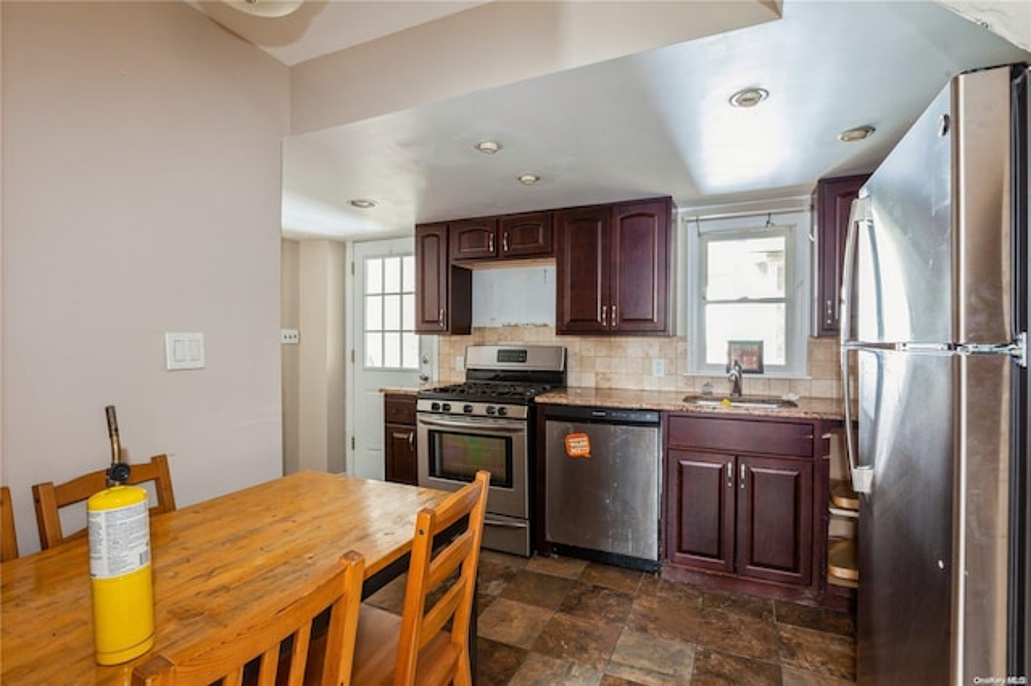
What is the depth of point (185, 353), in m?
1.68
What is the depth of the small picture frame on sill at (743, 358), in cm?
304.7
